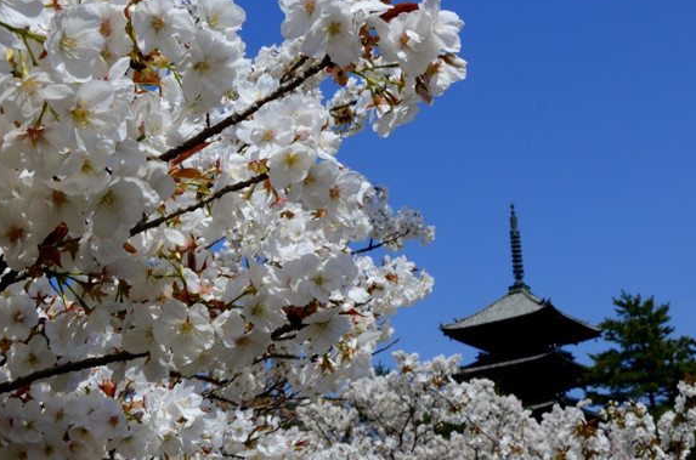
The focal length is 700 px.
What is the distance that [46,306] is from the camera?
1940 mm

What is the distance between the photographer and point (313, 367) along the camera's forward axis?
2215 mm

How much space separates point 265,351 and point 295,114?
0.66 m

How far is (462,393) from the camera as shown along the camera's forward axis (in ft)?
35.5

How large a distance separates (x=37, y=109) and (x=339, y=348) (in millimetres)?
1285

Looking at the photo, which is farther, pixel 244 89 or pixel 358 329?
pixel 358 329

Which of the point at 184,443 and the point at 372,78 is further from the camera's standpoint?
the point at 184,443

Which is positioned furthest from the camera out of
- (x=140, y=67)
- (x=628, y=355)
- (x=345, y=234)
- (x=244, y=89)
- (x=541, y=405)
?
(x=628, y=355)

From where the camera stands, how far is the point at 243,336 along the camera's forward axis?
68.8 inches

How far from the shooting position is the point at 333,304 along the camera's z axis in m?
1.88

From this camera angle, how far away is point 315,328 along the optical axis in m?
1.82

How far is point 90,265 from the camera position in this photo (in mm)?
1361

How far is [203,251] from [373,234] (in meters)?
6.52

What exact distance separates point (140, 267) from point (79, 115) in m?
0.49

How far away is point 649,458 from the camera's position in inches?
284

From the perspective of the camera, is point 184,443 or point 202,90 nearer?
point 202,90

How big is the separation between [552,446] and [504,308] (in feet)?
84.3

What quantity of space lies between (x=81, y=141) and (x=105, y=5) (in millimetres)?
314

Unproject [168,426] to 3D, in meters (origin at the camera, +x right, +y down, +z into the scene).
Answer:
(-0.57, 0.62, 2.23)

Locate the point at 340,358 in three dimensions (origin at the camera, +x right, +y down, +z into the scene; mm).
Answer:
(-24, 397, 2202)

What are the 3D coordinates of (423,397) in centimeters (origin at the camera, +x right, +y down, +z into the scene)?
(121, 270, 1154)

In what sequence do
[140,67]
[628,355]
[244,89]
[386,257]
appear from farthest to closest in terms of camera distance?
1. [628,355]
2. [386,257]
3. [244,89]
4. [140,67]

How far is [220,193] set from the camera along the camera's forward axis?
161 centimetres
